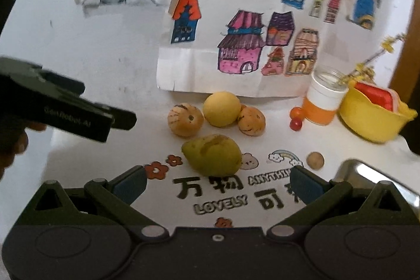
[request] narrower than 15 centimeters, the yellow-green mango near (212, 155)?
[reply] Yes.
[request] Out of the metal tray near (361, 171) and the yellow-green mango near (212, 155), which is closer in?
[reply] yellow-green mango
